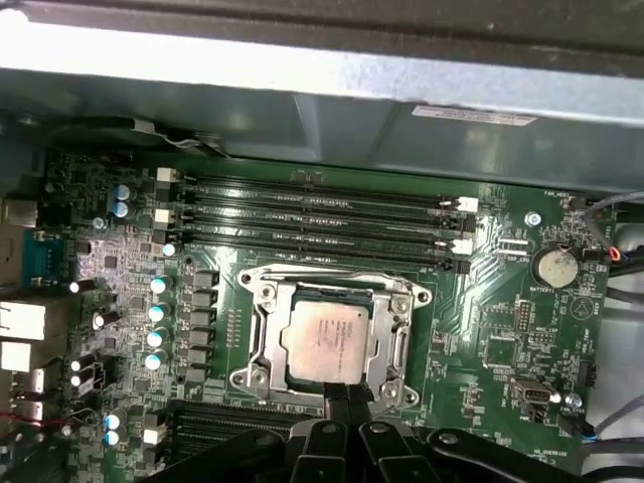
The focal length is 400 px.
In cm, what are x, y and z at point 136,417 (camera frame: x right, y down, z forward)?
(-10.4, 9.5, 22.1)

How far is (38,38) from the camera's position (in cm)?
6.1

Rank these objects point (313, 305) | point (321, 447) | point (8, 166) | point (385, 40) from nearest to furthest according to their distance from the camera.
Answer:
point (385, 40) → point (321, 447) → point (8, 166) → point (313, 305)

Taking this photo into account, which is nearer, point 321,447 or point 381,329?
point 321,447

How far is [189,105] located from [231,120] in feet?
0.06

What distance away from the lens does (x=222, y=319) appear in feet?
0.71

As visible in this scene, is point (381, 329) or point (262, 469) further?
point (381, 329)

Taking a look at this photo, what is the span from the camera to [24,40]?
61 millimetres

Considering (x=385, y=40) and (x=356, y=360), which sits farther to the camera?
(x=356, y=360)

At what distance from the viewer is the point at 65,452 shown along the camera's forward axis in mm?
224

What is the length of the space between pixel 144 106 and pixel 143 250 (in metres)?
0.09

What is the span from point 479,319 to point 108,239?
0.670ft

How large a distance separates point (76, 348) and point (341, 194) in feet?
0.55

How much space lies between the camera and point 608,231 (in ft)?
0.67

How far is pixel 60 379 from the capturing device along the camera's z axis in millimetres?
219

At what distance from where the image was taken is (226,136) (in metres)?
0.18

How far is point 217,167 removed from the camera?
0.688 ft

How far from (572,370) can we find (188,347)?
208mm

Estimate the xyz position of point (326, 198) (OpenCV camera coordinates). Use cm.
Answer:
(0.2, -2.5, 20.8)

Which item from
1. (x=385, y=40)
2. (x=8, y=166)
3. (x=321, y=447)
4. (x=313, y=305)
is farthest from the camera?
(x=313, y=305)

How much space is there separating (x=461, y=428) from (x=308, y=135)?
0.17 meters

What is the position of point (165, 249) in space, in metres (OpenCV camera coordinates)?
(-0.081, 0.001, 0.206)

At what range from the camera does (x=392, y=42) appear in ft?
0.19
